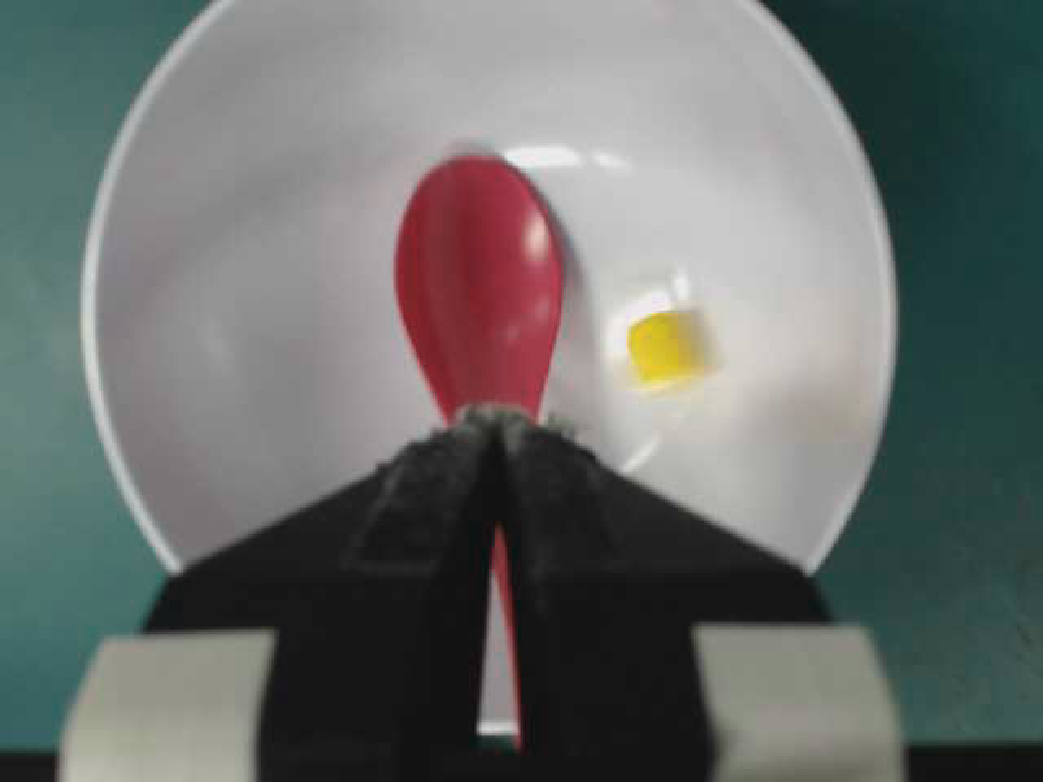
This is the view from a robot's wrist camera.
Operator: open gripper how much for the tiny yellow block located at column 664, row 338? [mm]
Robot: 15
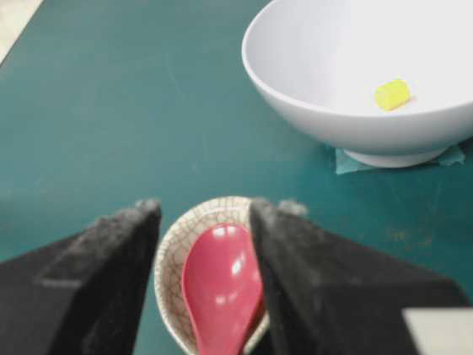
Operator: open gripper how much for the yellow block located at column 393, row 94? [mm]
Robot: 18
